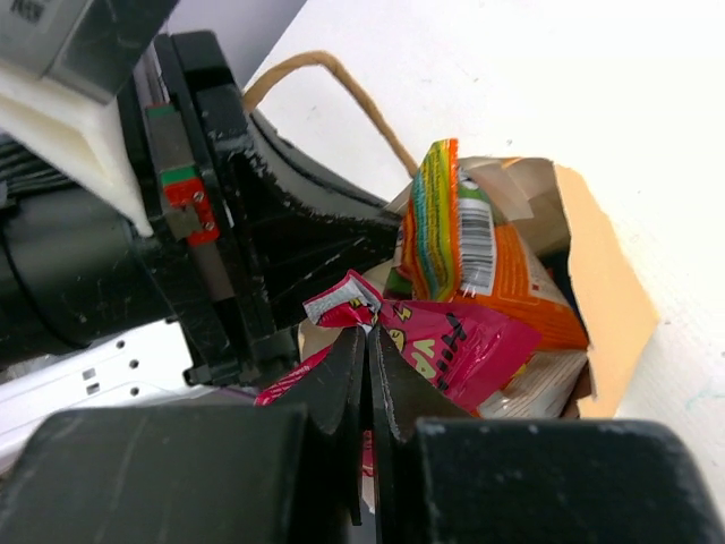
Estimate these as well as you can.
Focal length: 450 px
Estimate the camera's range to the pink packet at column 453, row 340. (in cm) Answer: The pink packet at column 453, row 340 sits about 15.0 centimeters away.
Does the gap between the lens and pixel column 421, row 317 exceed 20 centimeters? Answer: No.
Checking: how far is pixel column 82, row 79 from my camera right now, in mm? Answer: About 80 millimeters.
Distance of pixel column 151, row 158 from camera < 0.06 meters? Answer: No.
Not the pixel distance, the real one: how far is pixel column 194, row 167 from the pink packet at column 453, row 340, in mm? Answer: It's about 96 millimeters.
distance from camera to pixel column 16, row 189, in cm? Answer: About 12.0 centimeters from the camera.
